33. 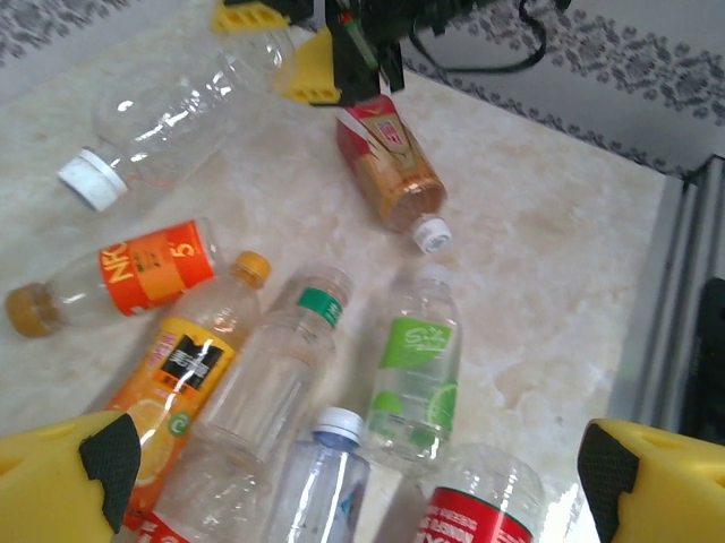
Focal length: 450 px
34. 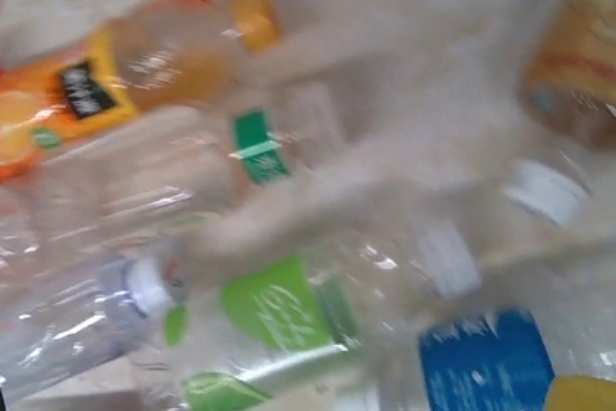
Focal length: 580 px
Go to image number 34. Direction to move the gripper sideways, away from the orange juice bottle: right.
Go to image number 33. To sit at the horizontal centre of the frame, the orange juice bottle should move right.
